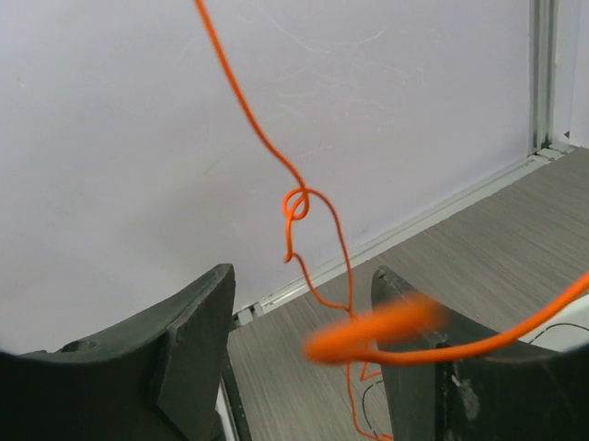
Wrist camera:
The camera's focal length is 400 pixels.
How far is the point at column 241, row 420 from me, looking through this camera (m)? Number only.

0.483

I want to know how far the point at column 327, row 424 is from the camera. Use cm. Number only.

44.7

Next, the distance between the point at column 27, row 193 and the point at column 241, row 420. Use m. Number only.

0.399

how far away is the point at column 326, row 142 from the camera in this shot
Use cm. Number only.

63.2

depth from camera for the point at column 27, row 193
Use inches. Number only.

20.6

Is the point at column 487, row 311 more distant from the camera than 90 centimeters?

nope

